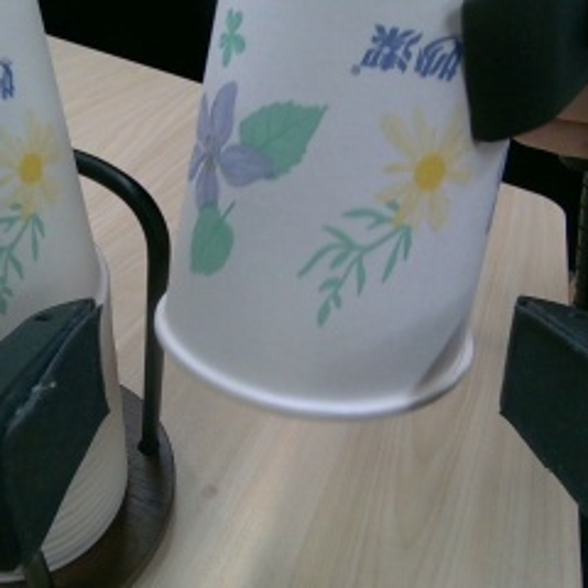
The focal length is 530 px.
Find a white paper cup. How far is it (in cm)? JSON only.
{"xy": [329, 241], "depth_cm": 8.9}
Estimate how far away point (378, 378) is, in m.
0.100
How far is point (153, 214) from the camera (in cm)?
14.5
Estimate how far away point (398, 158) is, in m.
0.084
